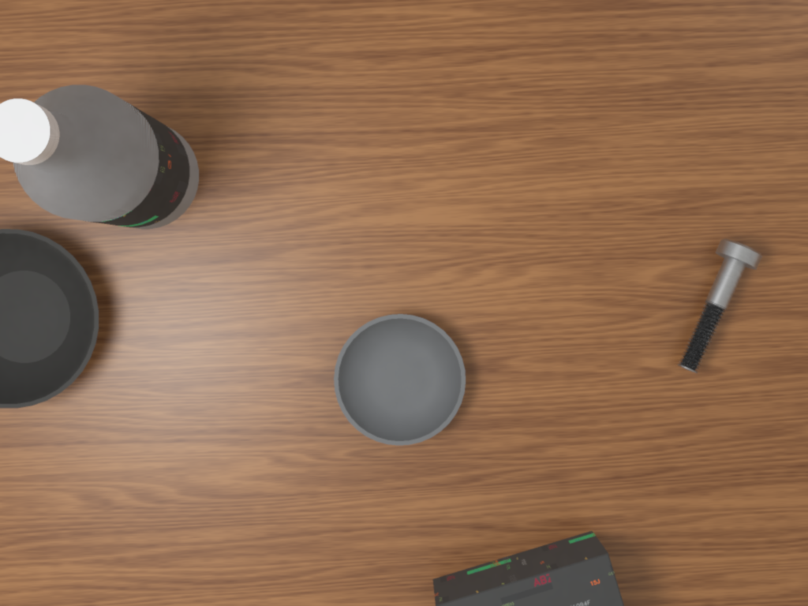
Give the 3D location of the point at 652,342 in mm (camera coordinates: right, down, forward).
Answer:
(177, 28, 910)

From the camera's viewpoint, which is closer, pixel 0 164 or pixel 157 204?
pixel 157 204

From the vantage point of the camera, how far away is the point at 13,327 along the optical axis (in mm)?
905

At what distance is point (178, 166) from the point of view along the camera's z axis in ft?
2.701

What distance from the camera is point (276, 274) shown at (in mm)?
908

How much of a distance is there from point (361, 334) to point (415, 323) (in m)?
0.038

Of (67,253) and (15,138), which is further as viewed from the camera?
(67,253)

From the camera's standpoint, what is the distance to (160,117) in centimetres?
90.5

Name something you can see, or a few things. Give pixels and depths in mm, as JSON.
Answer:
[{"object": "bolt", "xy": [719, 297], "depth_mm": 886}, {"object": "bowl", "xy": [399, 379], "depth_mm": 906}]

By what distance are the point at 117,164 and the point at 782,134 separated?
47.5cm

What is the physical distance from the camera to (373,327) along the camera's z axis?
89.2 cm

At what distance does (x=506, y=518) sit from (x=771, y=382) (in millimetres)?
212

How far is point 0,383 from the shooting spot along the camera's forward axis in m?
0.893

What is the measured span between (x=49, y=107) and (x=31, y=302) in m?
0.258

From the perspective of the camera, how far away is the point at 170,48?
0.903m

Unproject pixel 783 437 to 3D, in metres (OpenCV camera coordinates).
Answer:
(0.271, 0.096, 0.912)

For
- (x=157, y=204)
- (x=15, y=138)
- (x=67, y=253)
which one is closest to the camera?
(x=15, y=138)

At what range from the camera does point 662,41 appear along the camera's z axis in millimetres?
904
